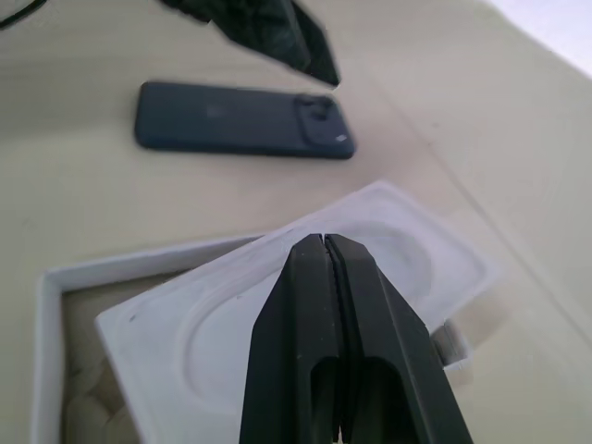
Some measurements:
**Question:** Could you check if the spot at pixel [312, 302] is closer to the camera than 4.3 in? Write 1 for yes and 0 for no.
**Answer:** 1

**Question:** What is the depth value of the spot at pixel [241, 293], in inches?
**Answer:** Depth: 6.2 in.

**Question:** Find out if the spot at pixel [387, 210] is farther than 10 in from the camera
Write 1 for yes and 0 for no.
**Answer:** 0

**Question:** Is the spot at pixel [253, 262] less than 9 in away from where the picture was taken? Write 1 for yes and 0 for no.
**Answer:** 1

